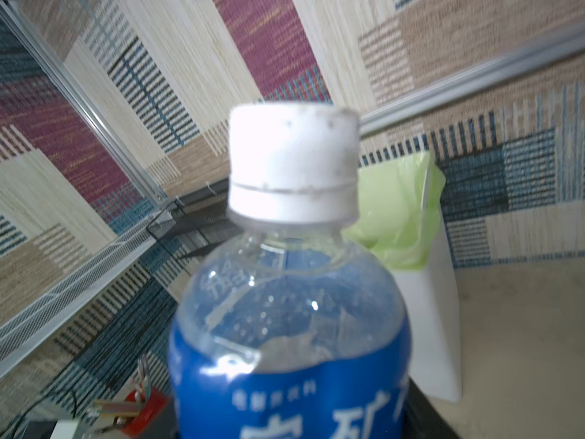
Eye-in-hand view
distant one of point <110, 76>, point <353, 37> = Point <110, 76>
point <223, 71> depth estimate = 51.7 cm
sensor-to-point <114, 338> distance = 66.8 cm
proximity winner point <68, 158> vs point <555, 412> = Point <555, 412>
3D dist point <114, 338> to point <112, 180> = 41.1 cm
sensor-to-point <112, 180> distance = 73.2 cm
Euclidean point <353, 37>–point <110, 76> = 59.2 cm
